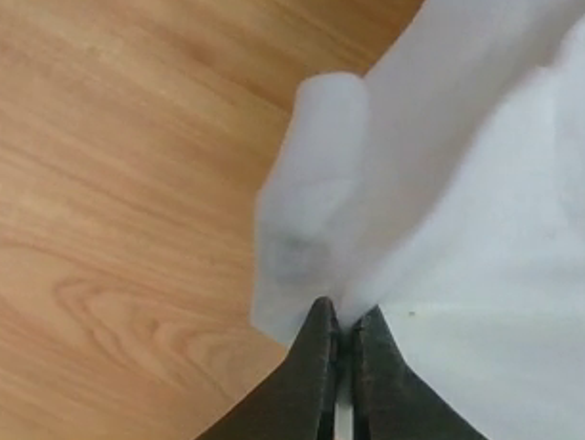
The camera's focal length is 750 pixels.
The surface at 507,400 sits 25.3 cm from the camera.
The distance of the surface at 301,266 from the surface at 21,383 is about 9.6 cm.
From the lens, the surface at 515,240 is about 23.6 cm away.
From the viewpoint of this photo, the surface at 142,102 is 22.4 cm away.
